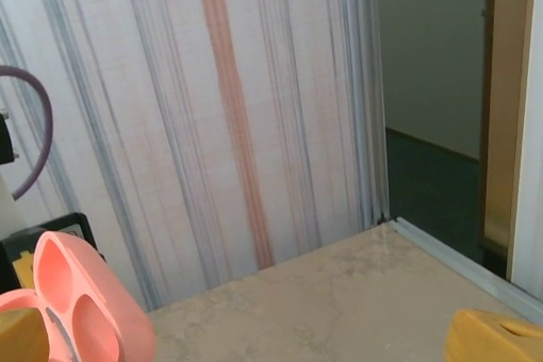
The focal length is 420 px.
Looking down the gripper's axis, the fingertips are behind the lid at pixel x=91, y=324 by 1.0 cm.
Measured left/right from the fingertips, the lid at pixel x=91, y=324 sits 4.0 cm to the left.
